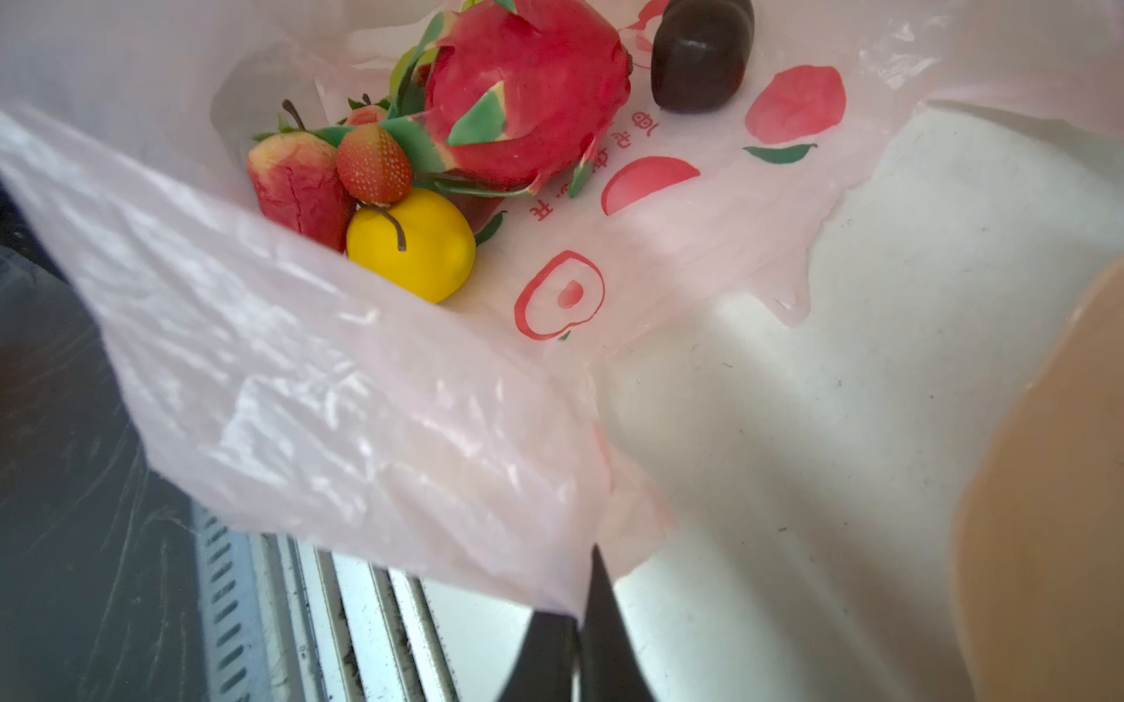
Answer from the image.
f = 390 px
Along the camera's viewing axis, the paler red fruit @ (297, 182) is 0.20 meters out.
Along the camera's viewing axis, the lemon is 0.21 meters out.
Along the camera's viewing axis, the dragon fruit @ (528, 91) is 0.19 meters out.
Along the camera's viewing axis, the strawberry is 0.19 meters out.
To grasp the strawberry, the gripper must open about 0.03 meters.
